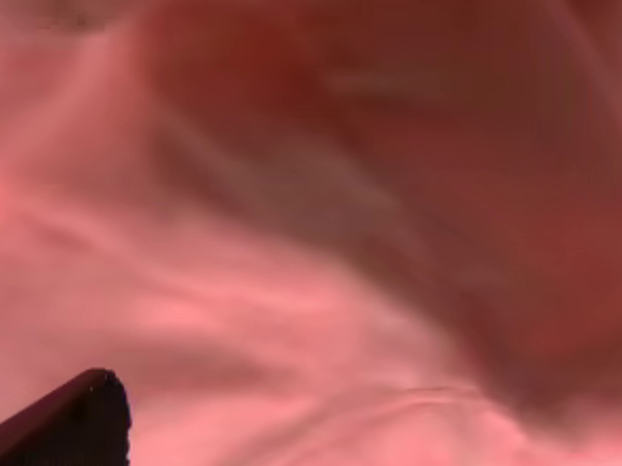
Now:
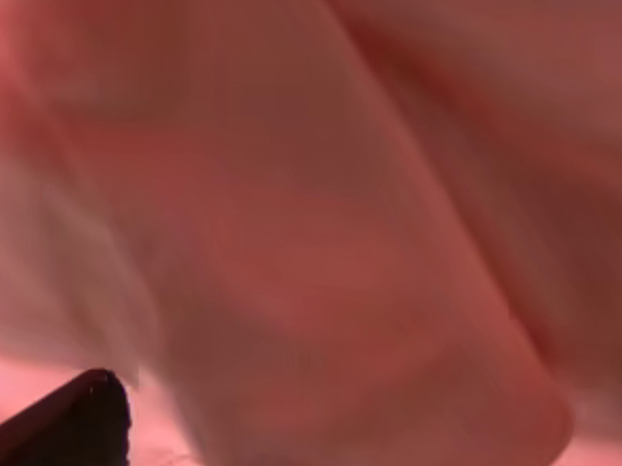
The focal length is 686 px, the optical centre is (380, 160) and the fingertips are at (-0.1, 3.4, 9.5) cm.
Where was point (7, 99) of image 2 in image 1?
[305, 84]
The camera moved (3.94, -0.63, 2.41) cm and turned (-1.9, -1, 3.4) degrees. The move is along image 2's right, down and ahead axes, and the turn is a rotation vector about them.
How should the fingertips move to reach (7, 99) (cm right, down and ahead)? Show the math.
Same point in image 1: (305, 84)
Lens distortion: small
Without the rotation = (305, 84) rotated by (1.9, 1, -3.4) degrees = (312, 65)
Shift in x = 312 − 7 = 305 px
Pixels from centre = 312 − 380 = -68 px
Depth = (focal length × move right − pixels from centre × move ahead) / shift = (686 × 3.94 − (-68) × 2.41) / 305 = (2702.84 − (-163.88)) / 305 = 2866.72 / 305 = 9.4 cm
Right of the camera = (x − centre x) × depth / focal length = (7 − 380) × 9.4 / 686 = -5.1 cm
Down from the camera = (y − centre y) × depth / focal length = (99 − 160) × 9.4 / 686 = -0.8 cm
From the fingertips = (right, down, depth) − fingertips = (-5.1, -0.8, 9.4) − (-0.1, 3.4, 9.5) = (-5.0, -4.2, -0.1) cm
Would the fingertips close on that exact spot? no
